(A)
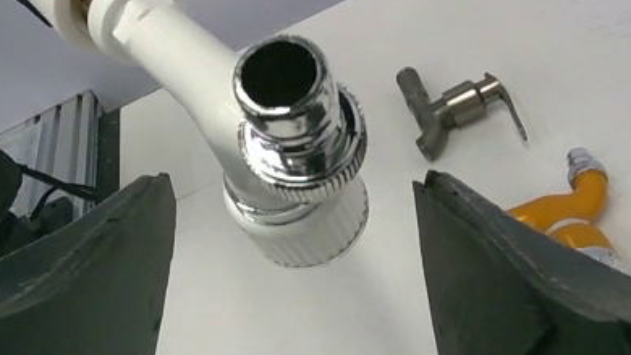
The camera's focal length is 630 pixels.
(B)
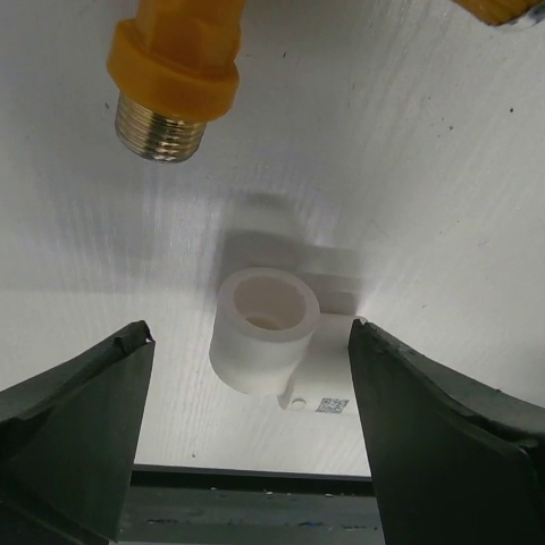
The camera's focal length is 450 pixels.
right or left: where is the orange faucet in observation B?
left
